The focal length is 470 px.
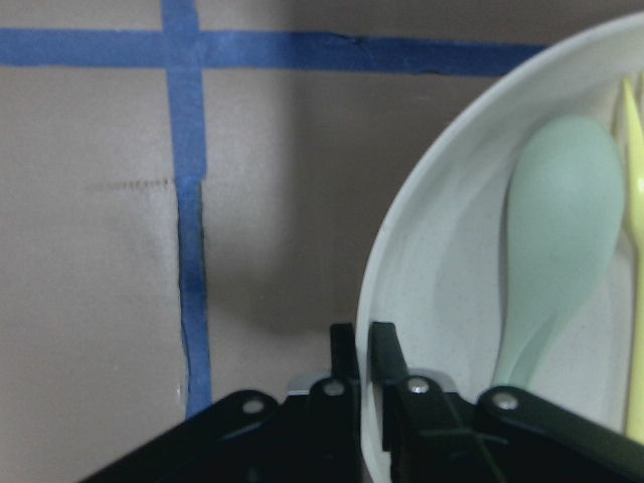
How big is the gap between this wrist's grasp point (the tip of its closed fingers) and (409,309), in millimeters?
24

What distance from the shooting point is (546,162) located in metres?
0.16

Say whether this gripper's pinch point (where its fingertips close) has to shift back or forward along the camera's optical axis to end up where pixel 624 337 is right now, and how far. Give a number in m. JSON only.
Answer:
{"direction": "forward", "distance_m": 0.021}

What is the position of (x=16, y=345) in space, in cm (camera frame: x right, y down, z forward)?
(-10.5, 3.5, 15.7)

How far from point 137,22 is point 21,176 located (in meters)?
0.06

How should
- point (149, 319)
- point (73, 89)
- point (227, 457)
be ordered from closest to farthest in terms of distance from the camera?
point (227, 457)
point (73, 89)
point (149, 319)

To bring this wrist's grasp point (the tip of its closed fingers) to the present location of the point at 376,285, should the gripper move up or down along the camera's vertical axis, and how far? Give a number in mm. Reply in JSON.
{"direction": "up", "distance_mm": 24}

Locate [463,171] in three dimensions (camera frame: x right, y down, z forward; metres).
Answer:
(0.044, -0.023, 0.157)

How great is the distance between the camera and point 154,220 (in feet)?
0.49

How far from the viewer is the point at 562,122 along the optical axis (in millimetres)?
154

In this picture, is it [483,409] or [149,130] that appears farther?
[149,130]

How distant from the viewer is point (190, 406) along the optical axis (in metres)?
0.17

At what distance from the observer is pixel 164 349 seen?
0.16 meters

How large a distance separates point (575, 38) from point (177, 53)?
0.12m

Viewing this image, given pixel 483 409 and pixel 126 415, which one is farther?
pixel 126 415

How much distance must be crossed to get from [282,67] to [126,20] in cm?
4.5

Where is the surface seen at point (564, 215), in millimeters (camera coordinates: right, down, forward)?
(79, -8, 160)

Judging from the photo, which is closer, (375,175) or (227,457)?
(227,457)

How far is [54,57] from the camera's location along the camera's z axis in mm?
132

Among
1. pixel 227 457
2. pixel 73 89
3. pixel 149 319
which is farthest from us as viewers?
pixel 149 319

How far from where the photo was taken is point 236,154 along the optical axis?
14.7cm

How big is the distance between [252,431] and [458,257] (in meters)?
0.10

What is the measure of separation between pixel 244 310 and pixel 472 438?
0.10 meters

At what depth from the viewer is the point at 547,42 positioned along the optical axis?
147 millimetres

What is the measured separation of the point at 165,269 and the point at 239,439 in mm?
74

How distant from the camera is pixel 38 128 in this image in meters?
0.14

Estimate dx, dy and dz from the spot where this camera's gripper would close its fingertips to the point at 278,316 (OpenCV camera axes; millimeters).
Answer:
(-30, -12, 7)
